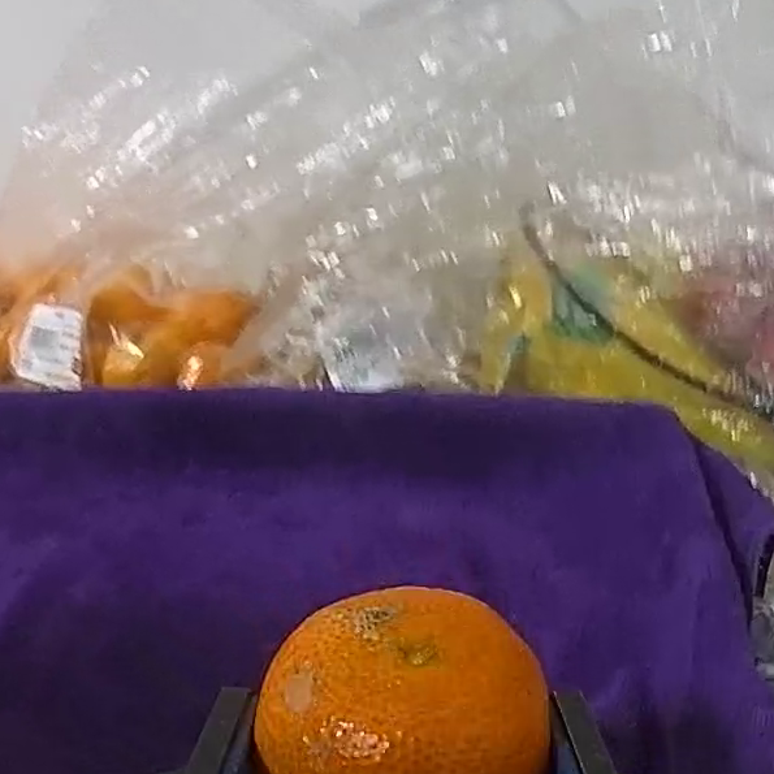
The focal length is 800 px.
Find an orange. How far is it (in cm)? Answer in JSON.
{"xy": [402, 712], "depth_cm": 9.8}
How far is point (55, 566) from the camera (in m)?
0.27
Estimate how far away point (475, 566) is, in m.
0.26
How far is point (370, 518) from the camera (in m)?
0.28
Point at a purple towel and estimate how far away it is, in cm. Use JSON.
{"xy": [27, 588], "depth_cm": 25.8}
